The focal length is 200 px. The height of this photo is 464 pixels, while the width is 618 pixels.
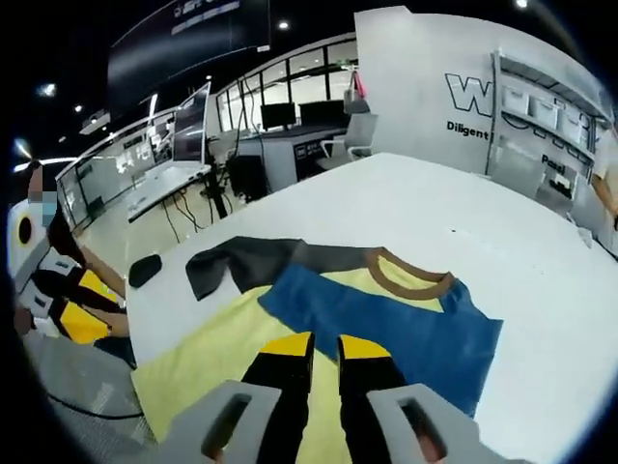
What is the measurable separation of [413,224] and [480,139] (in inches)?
89.15

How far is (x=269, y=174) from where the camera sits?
2.33 metres

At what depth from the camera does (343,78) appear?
272.9 cm

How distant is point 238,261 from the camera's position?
340 mm

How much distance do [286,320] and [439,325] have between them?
7.82 inches

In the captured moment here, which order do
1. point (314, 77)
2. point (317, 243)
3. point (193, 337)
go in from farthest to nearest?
point (314, 77), point (317, 243), point (193, 337)

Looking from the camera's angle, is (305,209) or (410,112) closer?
(305,209)

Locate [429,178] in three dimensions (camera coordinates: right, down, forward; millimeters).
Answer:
(468, -274, 764)

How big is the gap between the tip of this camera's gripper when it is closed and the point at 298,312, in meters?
0.14

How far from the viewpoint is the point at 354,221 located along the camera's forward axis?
454 mm

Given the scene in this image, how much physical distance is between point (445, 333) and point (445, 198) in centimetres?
52.2

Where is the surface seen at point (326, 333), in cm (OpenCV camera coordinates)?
(0.7, 10.9, 22.8)

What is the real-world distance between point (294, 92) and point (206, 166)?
4.37 metres

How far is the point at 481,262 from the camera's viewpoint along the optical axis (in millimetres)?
316

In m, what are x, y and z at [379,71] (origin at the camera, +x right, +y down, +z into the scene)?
(0.745, -2.151, 1.819)

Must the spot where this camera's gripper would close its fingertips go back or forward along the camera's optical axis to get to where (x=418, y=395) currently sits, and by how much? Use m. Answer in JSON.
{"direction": "back", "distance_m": 0.078}

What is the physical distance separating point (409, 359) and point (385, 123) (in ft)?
9.00

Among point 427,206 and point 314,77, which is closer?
point 427,206

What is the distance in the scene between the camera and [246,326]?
23.3 cm

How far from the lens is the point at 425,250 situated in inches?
14.04

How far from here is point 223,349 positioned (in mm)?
206

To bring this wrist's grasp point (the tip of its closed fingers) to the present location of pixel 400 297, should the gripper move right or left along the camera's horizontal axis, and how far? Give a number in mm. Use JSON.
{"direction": "right", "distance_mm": 100}

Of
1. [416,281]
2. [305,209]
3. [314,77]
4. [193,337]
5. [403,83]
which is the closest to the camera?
[193,337]

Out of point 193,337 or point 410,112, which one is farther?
point 410,112

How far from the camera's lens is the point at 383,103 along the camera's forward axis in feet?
6.80

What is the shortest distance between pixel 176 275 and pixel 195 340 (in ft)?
0.55

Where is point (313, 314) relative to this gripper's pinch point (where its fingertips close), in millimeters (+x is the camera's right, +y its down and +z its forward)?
(-21, 37, 121)
